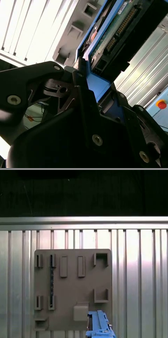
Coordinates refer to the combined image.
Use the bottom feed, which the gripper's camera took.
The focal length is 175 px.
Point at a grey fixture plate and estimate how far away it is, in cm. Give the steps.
Location: (73, 289)
Opposite edges: (73, 249), (73, 330)
Size in the image = 330 - 249 = 81 px
Actual size ~ 21.6 cm
Depth = focal length * actual size / size in the image = 175 * 21.6 / 81 = 46.7 cm
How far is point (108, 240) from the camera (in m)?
0.476
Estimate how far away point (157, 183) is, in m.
1.277
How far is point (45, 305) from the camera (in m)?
0.461
